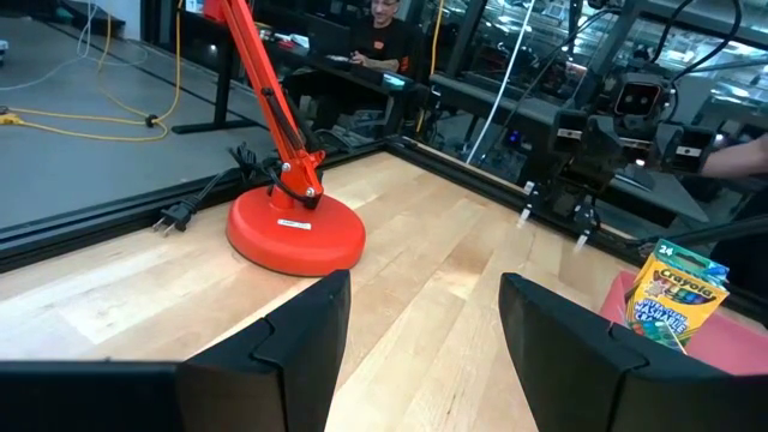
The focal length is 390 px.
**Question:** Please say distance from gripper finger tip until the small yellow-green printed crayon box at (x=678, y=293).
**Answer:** The small yellow-green printed crayon box at (x=678, y=293) is located 435 mm from the end effector's fingertips.

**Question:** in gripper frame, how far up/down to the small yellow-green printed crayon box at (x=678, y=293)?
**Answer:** The up/down offset of the small yellow-green printed crayon box at (x=678, y=293) from the tool axis, in the gripper frame, is 161 mm down.

